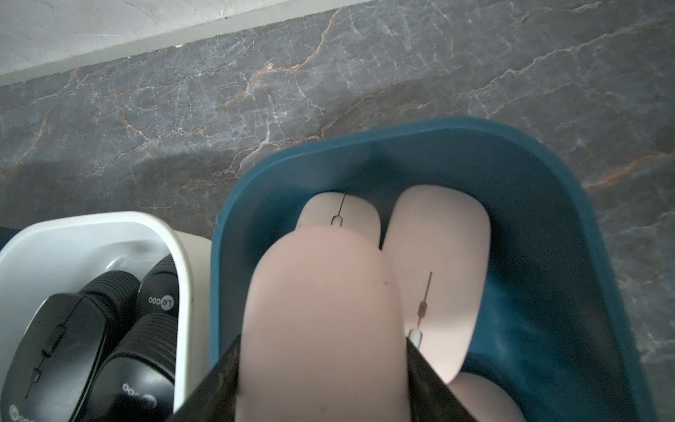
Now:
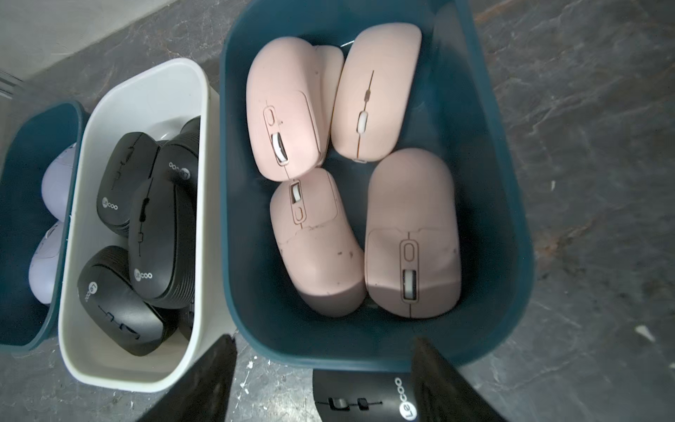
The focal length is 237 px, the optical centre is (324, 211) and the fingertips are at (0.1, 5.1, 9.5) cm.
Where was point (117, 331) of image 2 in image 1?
out of view
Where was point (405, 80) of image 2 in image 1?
[475, 296]
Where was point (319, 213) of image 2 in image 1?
out of view
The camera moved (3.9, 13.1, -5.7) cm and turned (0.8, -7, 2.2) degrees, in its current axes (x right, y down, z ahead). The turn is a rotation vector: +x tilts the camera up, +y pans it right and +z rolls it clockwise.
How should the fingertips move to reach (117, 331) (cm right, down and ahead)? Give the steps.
Same point in image 1: out of view, so can't triangulate
Estimated depth ≈ 20.1 cm
Right of the camera ≈ -17.6 cm
Down from the camera ≈ 9.6 cm
From the fingertips = (right, down, depth) - fingertips = (-17.6, 9.6, 20.1) - (0.1, 5.1, 9.5) = (-17.7, 4.5, 10.6) cm
Between the fingers? no
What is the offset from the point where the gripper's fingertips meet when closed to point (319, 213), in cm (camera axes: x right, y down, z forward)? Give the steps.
Same point in image 1: out of view, so can't triangulate
Estimated depth ≈ 17.0 cm
Right of the camera = (x - centre x) · depth / focal length = (319 - 324) · 17.0 / 237 = -0.4 cm
Down from the camera = (y - centre y) · depth / focal length = (213 - 211) · 17.0 / 237 = 0.1 cm
From the fingertips = (right, down, depth) - fingertips = (-0.4, 0.1, 17.0) - (0.1, 5.1, 9.5) = (-0.5, -5.0, 7.5) cm
Between the fingers? no
